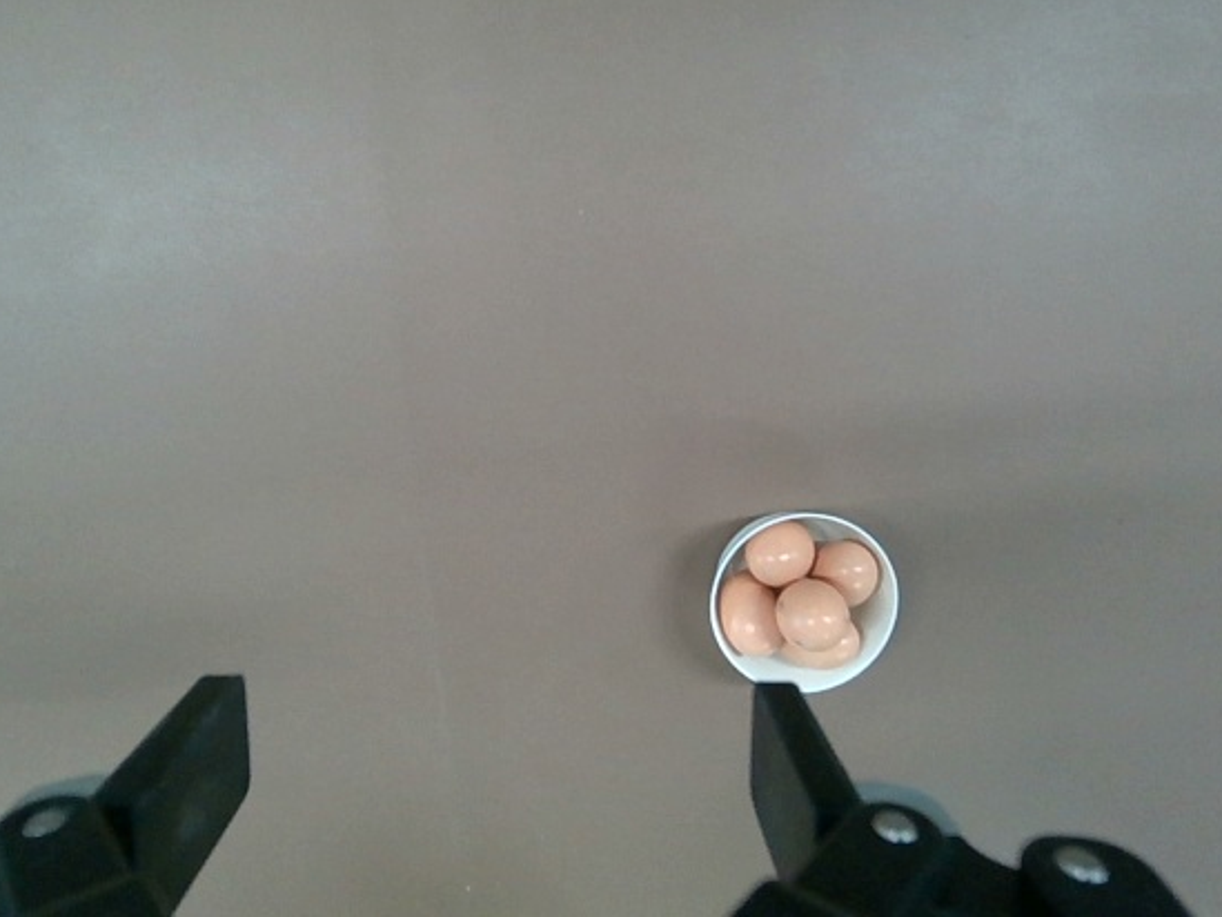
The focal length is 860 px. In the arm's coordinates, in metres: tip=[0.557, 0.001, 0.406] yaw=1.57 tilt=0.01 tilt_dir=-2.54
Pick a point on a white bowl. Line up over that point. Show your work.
White bowl: pixel (878, 610)
Spot straight below the gripper: (546, 411)
Error right in the image: about 0.210 m
Error up in the image: about -0.125 m
Image right, in the arm's axes = (cos(yaw), sin(yaw)) = (cos(1.57), sin(1.57)) = (0.001, 1.000)
Image up, in the arm's axes = (-sin(yaw), cos(yaw)) = (-1.000, 0.001)
Move = error right * image right + error up * image up = 0.210 * (0.001, 1.000) + (-0.125) * (-1.000, 0.001) = (0.125, 0.210) m
New position = tip + move = (0.557, 0.001) + (0.125, 0.210) = (0.682, 0.211) m
Length of the move = sqrt(0.125^2 + 0.210^2) = 0.244 m
Lined up to begin with (within 0.02 m)? 0.244 >= 0.02, so no
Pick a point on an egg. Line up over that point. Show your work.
Egg: pixel (777, 555)
Spot straight below the gripper: (546, 411)
Error right in the image: about 0.142 m
Error up in the image: about -0.084 m
Image right, in the arm's axes = (cos(yaw), sin(yaw)) = (cos(1.57), sin(1.57)) = (0.001, 1.000)
Image up, in the arm's axes = (-sin(yaw), cos(yaw)) = (-1.000, 0.001)
Move = error right * image right + error up * image up = 0.142 * (0.001, 1.000) + (-0.084) * (-1.000, 0.001) = (0.084, 0.142) m
New position = tip + move = (0.557, 0.001) + (0.084, 0.142) = (0.641, 0.143) m
Length of the move = sqrt(0.084^2 + 0.142^2) = 0.165 m
Lined up to begin with (within 0.02 m)? 0.165 >= 0.02, so no
